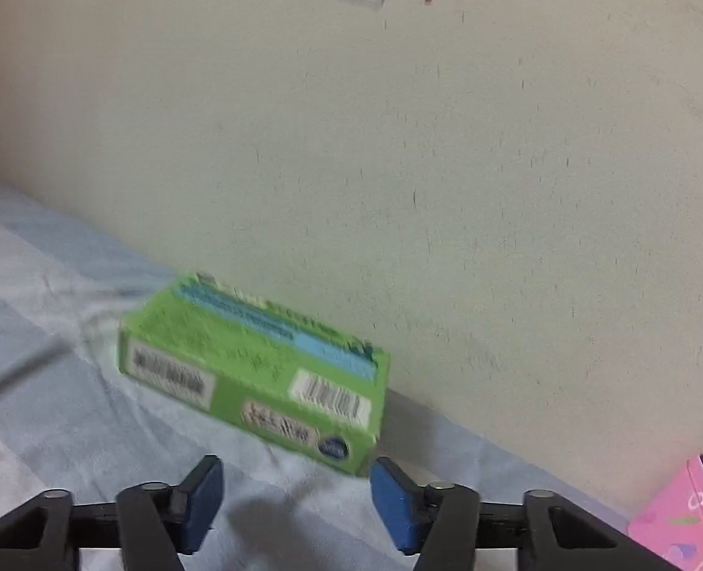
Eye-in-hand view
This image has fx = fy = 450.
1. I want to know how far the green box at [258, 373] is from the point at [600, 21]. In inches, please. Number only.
10.3
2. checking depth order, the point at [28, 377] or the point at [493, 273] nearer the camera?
point at [28, 377]
